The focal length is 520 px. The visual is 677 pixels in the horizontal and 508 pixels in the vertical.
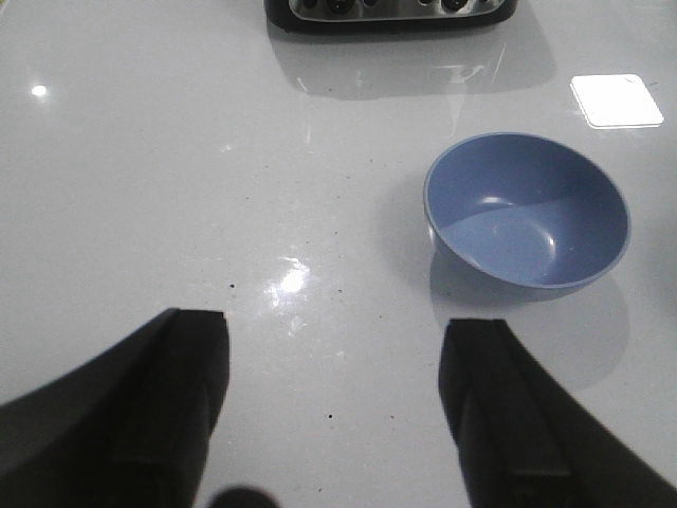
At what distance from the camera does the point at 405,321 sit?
35.7 cm

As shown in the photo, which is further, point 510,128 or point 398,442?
point 510,128

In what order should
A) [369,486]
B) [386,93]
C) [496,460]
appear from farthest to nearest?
[386,93] → [369,486] → [496,460]

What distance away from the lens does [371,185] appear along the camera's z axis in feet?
1.42

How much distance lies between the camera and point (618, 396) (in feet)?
1.07

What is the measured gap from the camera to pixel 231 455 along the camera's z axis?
0.31m

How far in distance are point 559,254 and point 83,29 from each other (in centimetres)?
53.7

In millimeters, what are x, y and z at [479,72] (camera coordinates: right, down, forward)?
(141, -158, 523)

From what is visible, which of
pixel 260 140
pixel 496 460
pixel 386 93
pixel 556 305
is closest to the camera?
pixel 496 460

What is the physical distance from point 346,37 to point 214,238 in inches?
11.28

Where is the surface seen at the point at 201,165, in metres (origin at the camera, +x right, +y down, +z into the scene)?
(-0.118, -0.056, 0.447)

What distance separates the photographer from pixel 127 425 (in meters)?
0.08

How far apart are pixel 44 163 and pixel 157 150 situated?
0.308 ft

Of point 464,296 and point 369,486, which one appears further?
point 464,296

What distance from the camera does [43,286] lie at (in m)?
0.38

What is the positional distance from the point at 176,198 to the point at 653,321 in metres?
0.36

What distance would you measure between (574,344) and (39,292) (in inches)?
14.64

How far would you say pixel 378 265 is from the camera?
38.5cm

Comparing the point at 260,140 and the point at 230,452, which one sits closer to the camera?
the point at 230,452

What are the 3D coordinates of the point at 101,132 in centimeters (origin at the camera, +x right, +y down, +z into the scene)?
(-21.5, -8.8, 47.2)

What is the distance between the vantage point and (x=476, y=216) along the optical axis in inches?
16.07

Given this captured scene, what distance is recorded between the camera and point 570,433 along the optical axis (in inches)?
3.08

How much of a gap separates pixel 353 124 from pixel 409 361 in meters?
0.23
